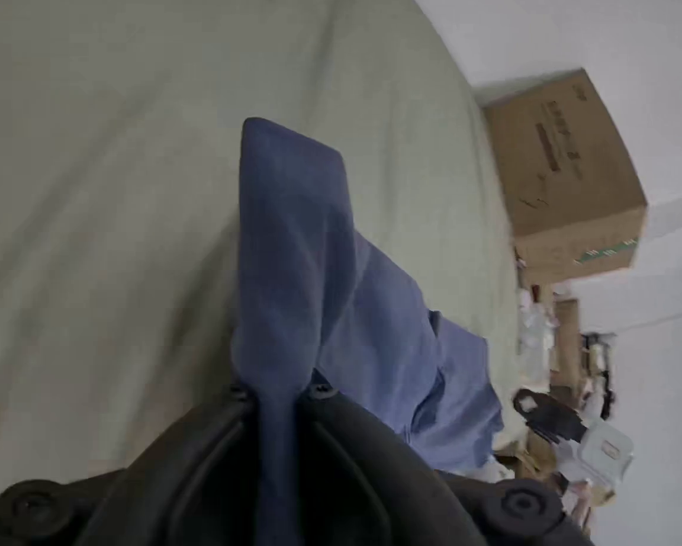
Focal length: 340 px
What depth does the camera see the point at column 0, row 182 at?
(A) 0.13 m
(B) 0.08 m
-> (B)
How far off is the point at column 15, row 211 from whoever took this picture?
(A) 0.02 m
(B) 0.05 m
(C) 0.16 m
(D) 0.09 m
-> (D)
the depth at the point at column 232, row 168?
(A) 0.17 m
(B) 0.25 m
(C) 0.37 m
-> (A)
